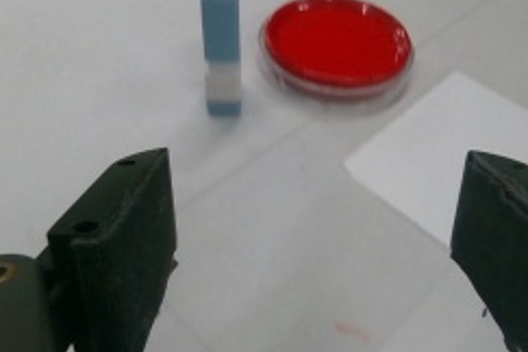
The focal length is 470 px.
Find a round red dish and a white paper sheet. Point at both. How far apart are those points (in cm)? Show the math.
Round red dish: pixel (337, 42), depth ≈ 24.1 cm
White paper sheet: pixel (407, 164), depth ≈ 21.4 cm
Offset in the image plane ≈ 7.2 cm
Depth offset = 24.1 − 21.4 = 2.7 cm
Total distance = √(offset in the image plane² + depth offset²) = √(7.2² + 2.7²) = 7.7 cm
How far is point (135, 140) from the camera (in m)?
0.210
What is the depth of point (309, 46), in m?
0.238
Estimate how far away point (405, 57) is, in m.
0.235
